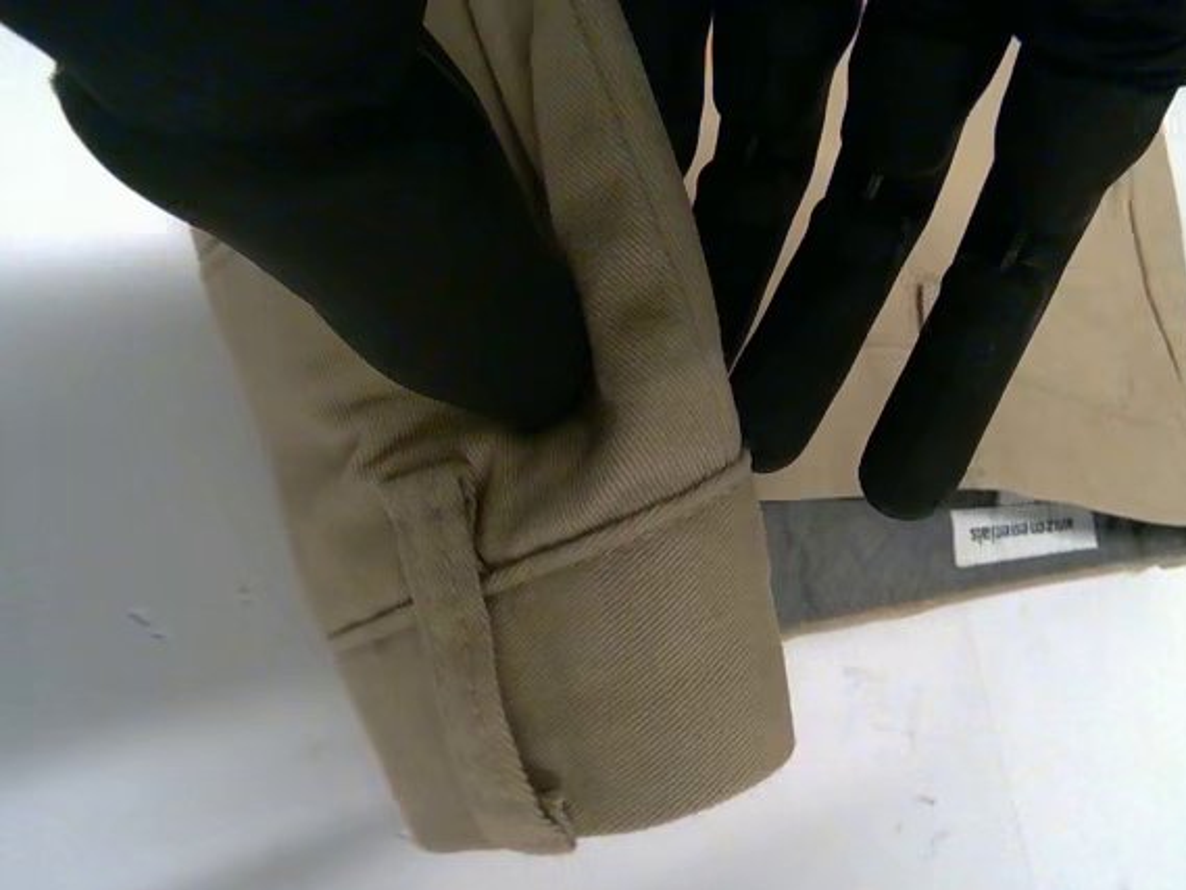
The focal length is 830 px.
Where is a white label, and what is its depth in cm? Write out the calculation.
Pixel: (1022, 532)
Edges: (1020, 505), (1027, 559)
Apparent size = √((1027 − 1020)² + (559 − 505)²) = 54 px
Actual size ≈ 1.7 cm
Distance from the camera = focal length × actual size / apparent size = 830 × 1.7 / 54 = 26.1 cm
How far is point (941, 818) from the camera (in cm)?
23.0
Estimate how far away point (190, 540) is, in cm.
15.0
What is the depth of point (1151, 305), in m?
0.304
